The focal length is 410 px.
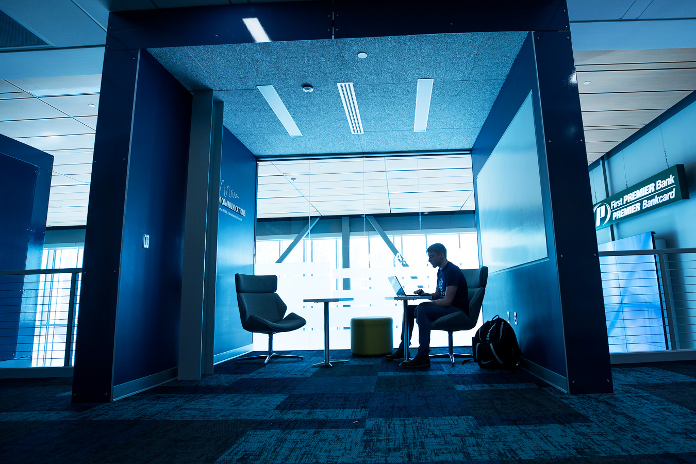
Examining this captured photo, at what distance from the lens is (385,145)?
631 cm

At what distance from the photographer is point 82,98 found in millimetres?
5355

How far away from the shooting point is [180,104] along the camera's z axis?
450 centimetres

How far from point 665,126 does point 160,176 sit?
7.31 m

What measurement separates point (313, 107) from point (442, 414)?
3794 mm

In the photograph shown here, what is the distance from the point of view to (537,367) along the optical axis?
3.67 m

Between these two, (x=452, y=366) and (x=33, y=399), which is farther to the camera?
(x=452, y=366)

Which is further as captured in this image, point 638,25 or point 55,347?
point 55,347

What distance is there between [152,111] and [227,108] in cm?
128

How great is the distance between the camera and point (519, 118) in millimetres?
4016

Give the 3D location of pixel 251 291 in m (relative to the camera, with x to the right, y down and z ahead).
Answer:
(-1.21, 0.75, 5.20)

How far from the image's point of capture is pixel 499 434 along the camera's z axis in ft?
7.05

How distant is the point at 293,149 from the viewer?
21.1ft

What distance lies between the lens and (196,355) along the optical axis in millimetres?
4086

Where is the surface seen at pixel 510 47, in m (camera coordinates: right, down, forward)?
(1.54, -1.75, 3.93)

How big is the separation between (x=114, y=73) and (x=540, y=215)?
391 centimetres

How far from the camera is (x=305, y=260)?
6379mm

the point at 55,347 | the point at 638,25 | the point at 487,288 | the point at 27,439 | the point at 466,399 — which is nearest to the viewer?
the point at 27,439

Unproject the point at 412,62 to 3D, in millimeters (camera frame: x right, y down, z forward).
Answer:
(643, -1701, 4148)

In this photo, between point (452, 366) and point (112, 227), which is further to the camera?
point (452, 366)

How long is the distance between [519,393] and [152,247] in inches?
133

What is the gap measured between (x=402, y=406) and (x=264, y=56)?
3.34 m

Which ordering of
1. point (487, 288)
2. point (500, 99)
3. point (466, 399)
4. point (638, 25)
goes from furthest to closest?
point (487, 288)
point (500, 99)
point (638, 25)
point (466, 399)
